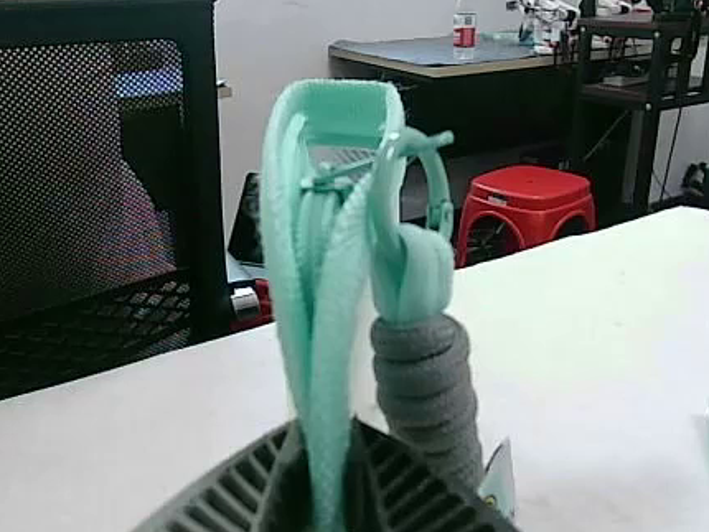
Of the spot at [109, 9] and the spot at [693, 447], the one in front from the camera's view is the spot at [693, 447].
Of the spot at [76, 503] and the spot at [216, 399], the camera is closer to the spot at [76, 503].
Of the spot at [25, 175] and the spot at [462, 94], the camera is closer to the spot at [25, 175].
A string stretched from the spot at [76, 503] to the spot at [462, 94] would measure 2404 millimetres.
